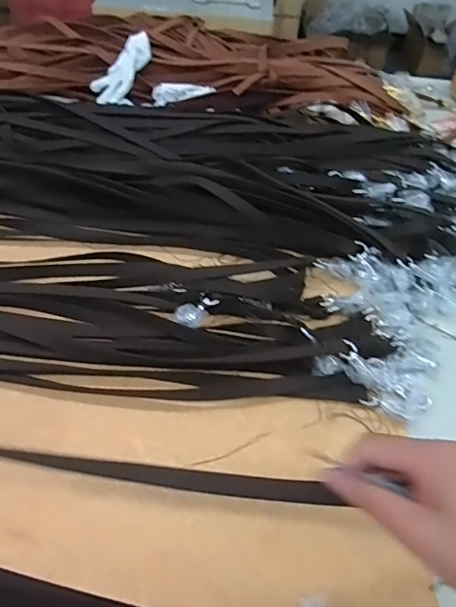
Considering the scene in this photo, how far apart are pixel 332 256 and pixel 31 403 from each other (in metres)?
0.368

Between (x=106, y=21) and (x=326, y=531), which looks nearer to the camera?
(x=326, y=531)

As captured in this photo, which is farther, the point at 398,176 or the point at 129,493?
the point at 398,176

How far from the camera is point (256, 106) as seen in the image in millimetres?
798

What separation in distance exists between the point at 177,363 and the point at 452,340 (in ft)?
0.992

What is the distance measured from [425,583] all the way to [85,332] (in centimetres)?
37.6

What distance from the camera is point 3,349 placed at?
0.472 metres

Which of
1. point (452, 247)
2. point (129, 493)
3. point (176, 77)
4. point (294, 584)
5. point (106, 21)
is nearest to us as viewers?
point (294, 584)

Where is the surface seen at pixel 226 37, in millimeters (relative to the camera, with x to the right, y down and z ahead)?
(-4, -529, 910)

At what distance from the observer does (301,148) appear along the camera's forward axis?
0.656 metres

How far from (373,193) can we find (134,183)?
31.5 cm

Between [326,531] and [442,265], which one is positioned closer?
[326,531]

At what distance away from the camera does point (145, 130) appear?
2.306 ft

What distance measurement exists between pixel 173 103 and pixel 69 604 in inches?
28.87

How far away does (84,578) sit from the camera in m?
0.333

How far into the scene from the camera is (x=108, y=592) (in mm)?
328

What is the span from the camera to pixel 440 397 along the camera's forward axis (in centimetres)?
45.0

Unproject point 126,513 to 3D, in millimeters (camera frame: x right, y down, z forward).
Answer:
(-81, 167, 364)

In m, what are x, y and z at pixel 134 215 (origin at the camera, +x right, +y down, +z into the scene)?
(-0.123, -0.116, 0.602)

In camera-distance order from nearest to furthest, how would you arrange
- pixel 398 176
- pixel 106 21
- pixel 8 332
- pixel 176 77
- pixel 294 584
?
pixel 294 584 < pixel 8 332 < pixel 398 176 < pixel 176 77 < pixel 106 21

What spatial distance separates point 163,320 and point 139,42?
0.607 meters

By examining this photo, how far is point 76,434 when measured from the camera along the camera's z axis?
1.332 ft

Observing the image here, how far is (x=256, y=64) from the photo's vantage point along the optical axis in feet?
2.609
